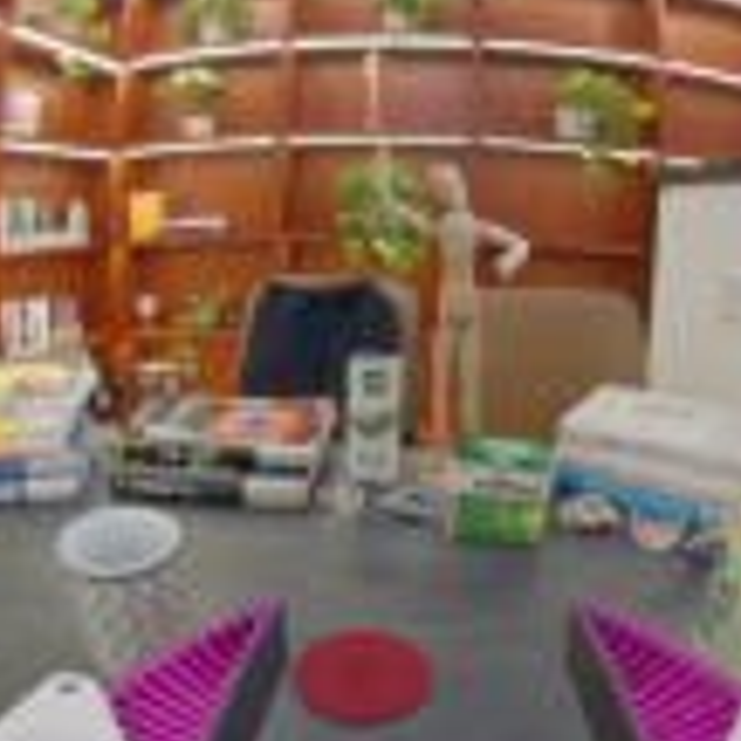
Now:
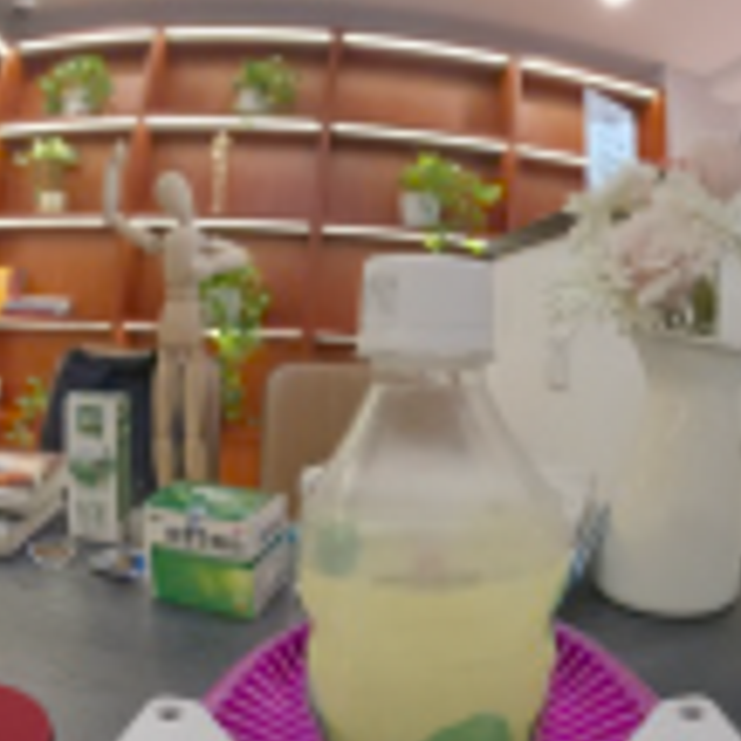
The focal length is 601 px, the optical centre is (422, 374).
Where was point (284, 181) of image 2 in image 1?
[438, 96]
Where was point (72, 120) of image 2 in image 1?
[211, 47]
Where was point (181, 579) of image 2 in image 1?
[482, 519]
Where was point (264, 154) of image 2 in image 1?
[415, 70]
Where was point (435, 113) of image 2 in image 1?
[581, 27]
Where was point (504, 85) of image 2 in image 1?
[647, 1]
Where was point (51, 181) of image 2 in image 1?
[196, 107]
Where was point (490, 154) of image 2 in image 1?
[640, 70]
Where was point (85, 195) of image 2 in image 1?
[234, 118]
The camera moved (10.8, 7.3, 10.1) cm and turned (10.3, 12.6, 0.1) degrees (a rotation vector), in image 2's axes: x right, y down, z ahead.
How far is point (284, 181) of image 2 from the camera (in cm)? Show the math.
Match in image 1: (438, 96)
Lens distortion: too large to triangulate
Depth by eye ≈ 241.4 cm
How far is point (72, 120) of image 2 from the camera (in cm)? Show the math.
Match in image 1: (211, 47)
Lens distortion: too large to triangulate
Depth by eye ≈ 209.1 cm
